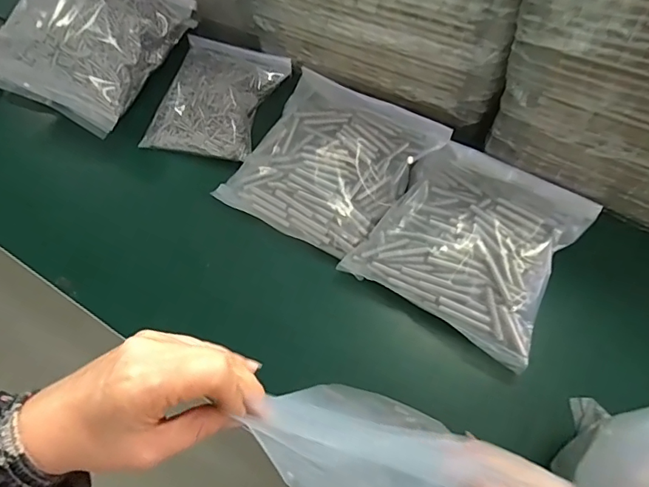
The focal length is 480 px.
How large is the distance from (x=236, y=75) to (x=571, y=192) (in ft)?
1.311

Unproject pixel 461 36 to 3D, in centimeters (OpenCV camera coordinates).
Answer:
(12.0, -18.2, 41.9)

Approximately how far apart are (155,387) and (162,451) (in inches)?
1.72

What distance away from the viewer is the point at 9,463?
223 millimetres

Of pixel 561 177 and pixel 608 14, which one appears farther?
pixel 561 177

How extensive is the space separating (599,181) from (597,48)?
0.507 feet

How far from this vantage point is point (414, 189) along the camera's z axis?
1.607ft

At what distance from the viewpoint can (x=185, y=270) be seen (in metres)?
0.524

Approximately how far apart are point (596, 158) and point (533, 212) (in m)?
0.072

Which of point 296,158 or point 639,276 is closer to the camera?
point 296,158

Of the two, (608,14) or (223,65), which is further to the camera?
(223,65)

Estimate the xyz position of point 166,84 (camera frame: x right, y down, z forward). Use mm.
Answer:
(-197, -198, 593)

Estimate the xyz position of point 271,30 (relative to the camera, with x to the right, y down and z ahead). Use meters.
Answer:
(-0.061, -0.244, 0.547)

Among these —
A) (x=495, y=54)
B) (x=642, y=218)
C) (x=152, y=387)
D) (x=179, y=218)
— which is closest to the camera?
(x=152, y=387)

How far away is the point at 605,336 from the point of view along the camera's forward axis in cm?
61.7

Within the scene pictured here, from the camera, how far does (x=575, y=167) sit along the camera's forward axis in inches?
18.29

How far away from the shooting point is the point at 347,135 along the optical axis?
1.671 feet

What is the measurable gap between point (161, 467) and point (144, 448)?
1017 mm

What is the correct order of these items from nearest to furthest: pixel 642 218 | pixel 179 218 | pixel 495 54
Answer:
pixel 495 54
pixel 642 218
pixel 179 218

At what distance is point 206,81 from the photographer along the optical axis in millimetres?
577

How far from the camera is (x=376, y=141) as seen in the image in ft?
1.700

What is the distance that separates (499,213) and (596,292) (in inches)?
10.70

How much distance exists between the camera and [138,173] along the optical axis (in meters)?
0.584
